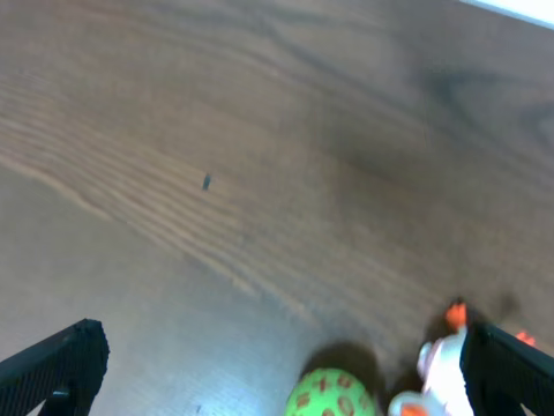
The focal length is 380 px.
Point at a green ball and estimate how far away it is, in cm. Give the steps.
Location: (329, 393)
Opposite edges: (292, 392), (367, 392)
Apparent span = 367 - 292 = 75 px
Actual span ~ 5.4 cm
Depth = focal length * actual span / apparent span = 380 * 5.4 / 75 = 27.4 cm
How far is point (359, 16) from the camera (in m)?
0.384
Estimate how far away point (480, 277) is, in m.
0.313
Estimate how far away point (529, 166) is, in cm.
32.9
